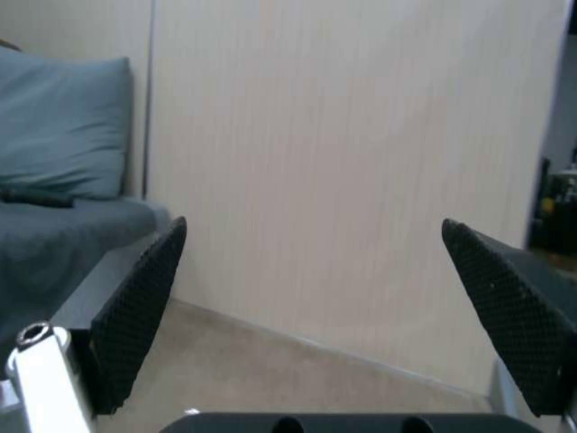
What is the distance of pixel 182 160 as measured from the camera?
3.676 feet

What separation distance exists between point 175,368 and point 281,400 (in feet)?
1.030

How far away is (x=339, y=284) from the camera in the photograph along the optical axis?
103.3 centimetres

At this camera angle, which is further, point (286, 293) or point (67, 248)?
point (286, 293)

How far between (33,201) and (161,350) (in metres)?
0.489

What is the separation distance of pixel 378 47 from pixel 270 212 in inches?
21.26

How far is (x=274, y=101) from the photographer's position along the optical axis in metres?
1.015

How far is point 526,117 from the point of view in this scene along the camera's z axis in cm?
85.1

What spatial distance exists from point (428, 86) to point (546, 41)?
311 mm

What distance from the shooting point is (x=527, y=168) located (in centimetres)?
86.4

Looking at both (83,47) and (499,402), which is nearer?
(499,402)

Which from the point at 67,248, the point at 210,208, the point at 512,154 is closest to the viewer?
the point at 67,248

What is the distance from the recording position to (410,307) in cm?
98.5

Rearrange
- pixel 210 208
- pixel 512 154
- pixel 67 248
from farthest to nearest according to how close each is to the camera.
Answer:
pixel 210 208 → pixel 512 154 → pixel 67 248

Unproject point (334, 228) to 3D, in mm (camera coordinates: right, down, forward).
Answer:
(157, 28, 1015)

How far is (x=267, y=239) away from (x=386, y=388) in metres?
0.540

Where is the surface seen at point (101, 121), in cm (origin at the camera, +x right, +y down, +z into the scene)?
(-67.4, -26.1, 105.8)

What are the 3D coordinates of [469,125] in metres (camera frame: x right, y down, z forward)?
(0.547, -0.210, 0.885)

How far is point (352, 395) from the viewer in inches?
34.51

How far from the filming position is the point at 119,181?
42.26 inches

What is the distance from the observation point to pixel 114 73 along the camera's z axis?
1.088 meters

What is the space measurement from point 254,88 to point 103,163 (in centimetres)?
56.5

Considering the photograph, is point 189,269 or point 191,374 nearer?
point 191,374
